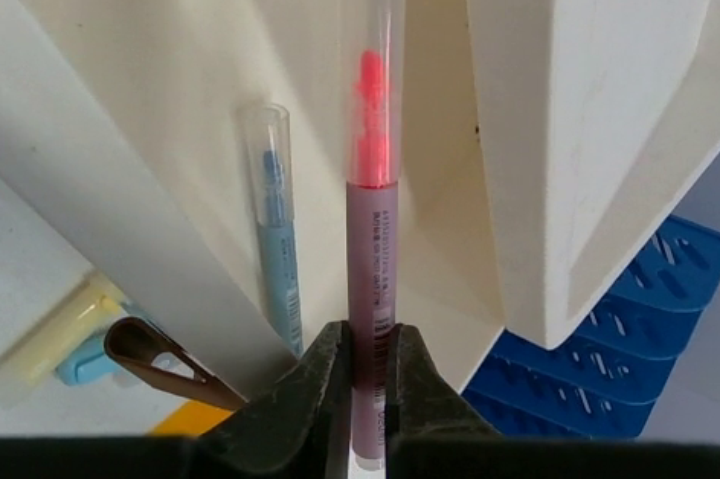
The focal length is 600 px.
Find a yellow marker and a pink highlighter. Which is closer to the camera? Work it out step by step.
Yellow marker: pixel (90, 308), depth: about 34.5 cm
Pink highlighter: pixel (371, 57), depth: about 11.6 cm
Depths: 11.6 < 34.5
Answer: pink highlighter
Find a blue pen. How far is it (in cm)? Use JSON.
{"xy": [266, 124], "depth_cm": 20.0}
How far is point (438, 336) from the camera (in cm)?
26.9
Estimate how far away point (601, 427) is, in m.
0.519
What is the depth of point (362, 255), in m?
0.135
